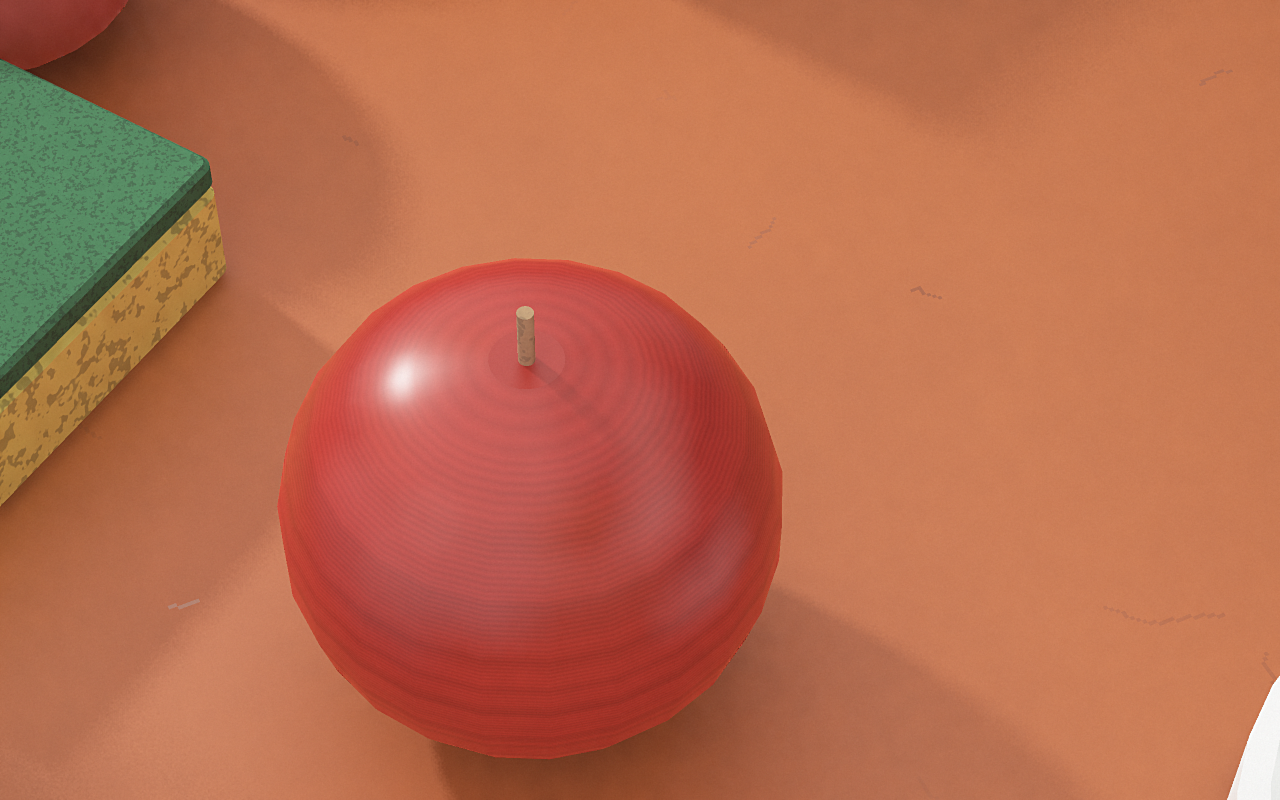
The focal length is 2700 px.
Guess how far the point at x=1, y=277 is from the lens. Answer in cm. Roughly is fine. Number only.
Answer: 45
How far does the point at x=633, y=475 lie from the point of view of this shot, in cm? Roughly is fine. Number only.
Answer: 38
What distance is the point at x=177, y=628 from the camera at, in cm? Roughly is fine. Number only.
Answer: 44
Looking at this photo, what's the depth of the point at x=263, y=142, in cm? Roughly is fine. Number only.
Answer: 51
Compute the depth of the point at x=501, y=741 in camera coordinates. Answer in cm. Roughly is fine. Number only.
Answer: 40
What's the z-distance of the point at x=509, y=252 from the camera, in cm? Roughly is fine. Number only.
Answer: 49
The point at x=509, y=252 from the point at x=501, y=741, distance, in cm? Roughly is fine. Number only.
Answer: 13
